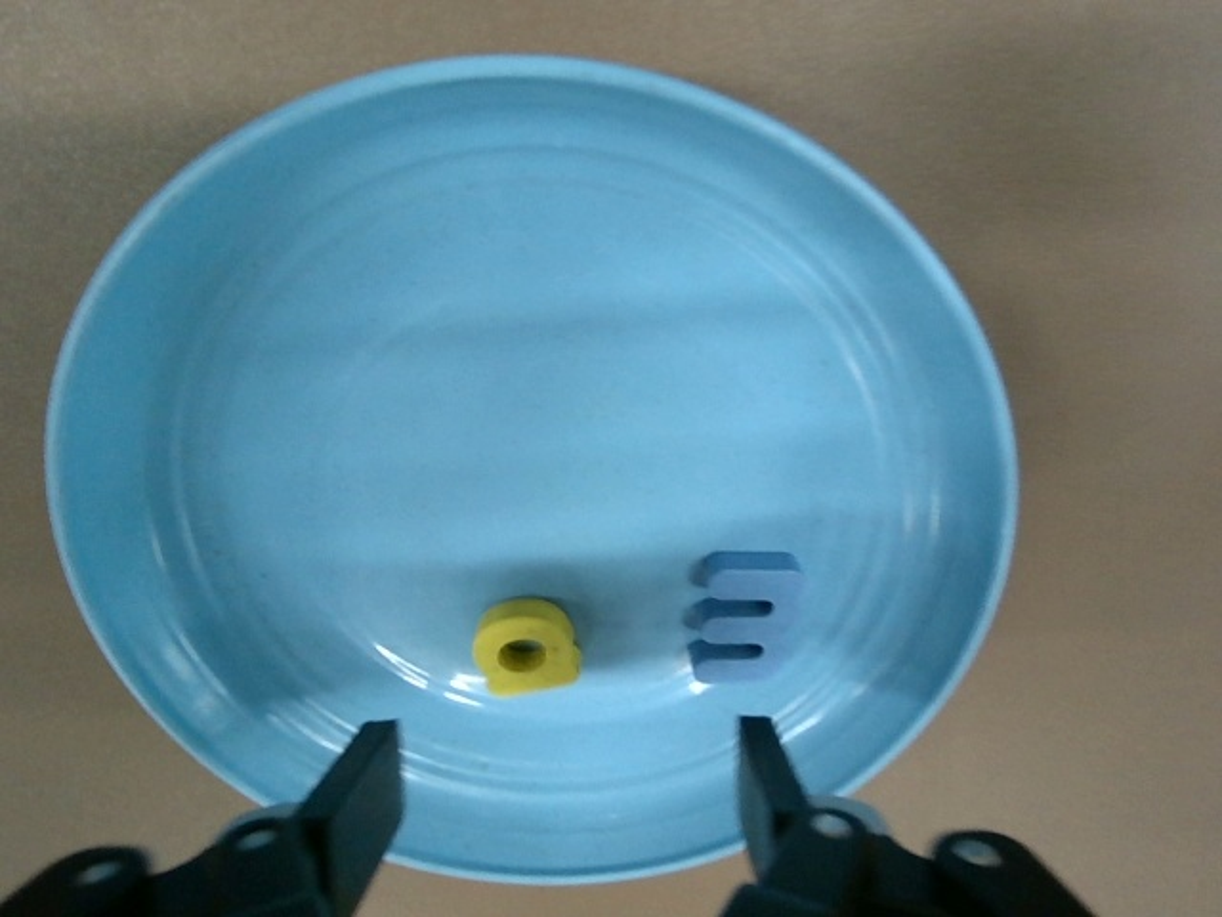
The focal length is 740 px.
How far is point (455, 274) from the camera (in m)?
0.146
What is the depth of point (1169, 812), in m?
0.232
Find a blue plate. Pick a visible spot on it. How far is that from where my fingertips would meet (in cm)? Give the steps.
Where the fingertips would meet: pixel (570, 746), depth ~ 16.4 cm
Blue plate: pixel (533, 344), depth ~ 15.4 cm
Forward = object depth - fingertip depth = 15.4 - 16.4 = -1.0 cm
Right of the fingertips ~ -0.7 cm
Down from the fingertips ~ -8.8 cm
Straight-line distance = sqrt(forward**2 + right**2 + down**2) = sqrt((-1.0)**2 + (-0.7)**2 + (-8.8)**2) = 8.9 cm
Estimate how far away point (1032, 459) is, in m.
0.173
